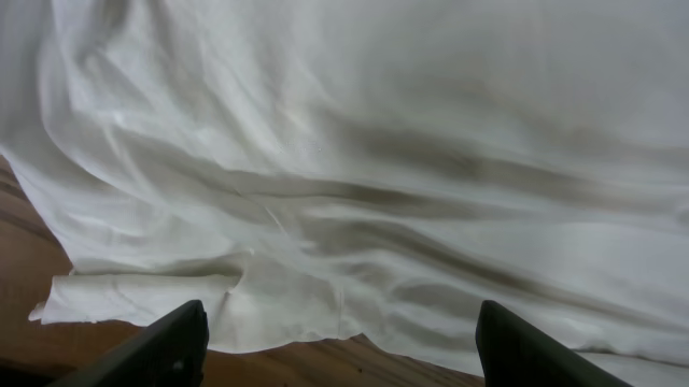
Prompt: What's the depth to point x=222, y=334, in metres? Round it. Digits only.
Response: 0.21

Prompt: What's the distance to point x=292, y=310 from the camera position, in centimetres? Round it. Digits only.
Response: 20

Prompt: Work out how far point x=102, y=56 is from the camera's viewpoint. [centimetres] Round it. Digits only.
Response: 12

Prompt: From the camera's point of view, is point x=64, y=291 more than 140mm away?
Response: yes

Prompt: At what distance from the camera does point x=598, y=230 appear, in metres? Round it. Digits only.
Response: 0.18

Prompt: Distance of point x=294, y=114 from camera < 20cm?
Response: yes

